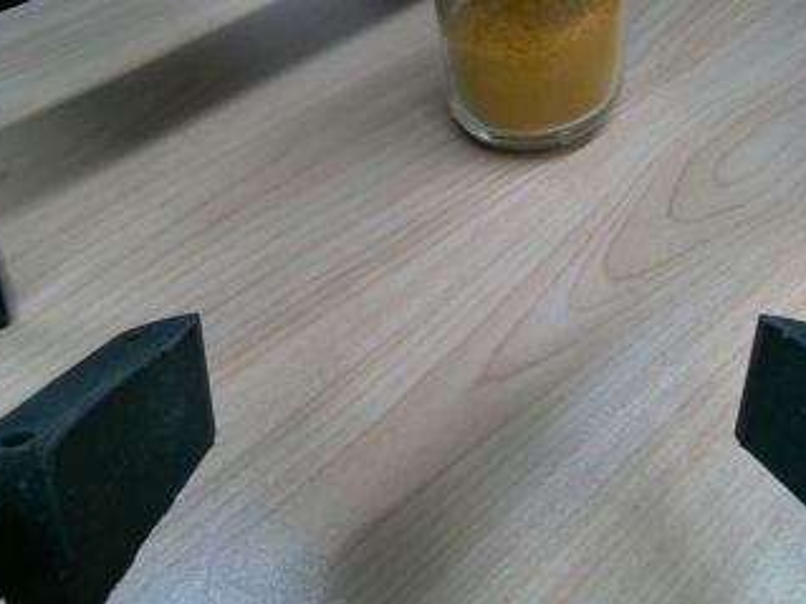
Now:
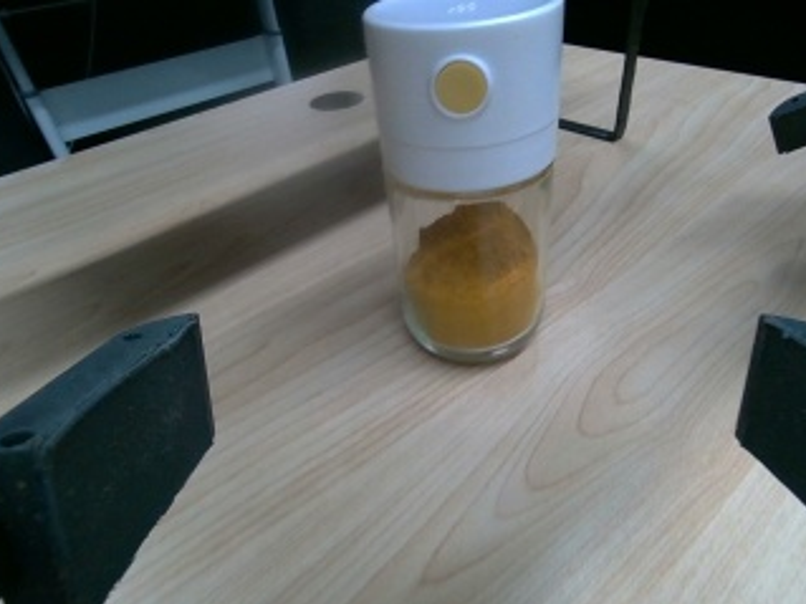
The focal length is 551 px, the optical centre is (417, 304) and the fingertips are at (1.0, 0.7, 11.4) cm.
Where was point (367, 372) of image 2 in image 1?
[407, 171]
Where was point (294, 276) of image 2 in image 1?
[318, 83]
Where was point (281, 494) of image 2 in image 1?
[311, 304]
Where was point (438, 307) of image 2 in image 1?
[492, 70]
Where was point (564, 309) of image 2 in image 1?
[645, 92]
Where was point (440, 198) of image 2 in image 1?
out of view
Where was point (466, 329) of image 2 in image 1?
[526, 99]
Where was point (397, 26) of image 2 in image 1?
out of view
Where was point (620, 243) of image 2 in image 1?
[714, 18]
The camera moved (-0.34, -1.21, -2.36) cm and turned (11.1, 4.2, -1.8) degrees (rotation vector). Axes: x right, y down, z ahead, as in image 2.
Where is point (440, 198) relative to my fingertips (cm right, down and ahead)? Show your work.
In image 1: out of view, so can't triangulate
Depth ≈ 22.3 cm
Right of the camera = (x − centre x) × depth / focal length = (440 − 417) × 22.3 / 551 = 0.9 cm
Down from the camera = (y − centre y) × depth / focal length = (198 − 304) × 22.3 / 551 = -4.3 cm
Offset = (right, down, depth) − fingertips = (0.9, -4.3, 22.3) − (1.0, 0.7, 11.4) = (-0.1, -5.0, 10.9) cm
Between the fingers? no
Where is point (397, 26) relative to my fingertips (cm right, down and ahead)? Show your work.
In image 1: out of view, so can't triangulate
Depth ≈ 18.9 cm
Right of the camera = (x − centre x) × depth / focal length = (397 − 417) × 18.9 / 551 = -0.7 cm
Down from the camera = (y − centre y) × depth / focal length = (26 − 304) × 18.9 / 551 = -9.5 cm
Offset = (right, down, depth) − fingertips = (-0.7, -9.5, 18.9) − (1.0, 0.7, 11.4) = (-1.7, -10.2, 7.5) cm
Between the fingers? no
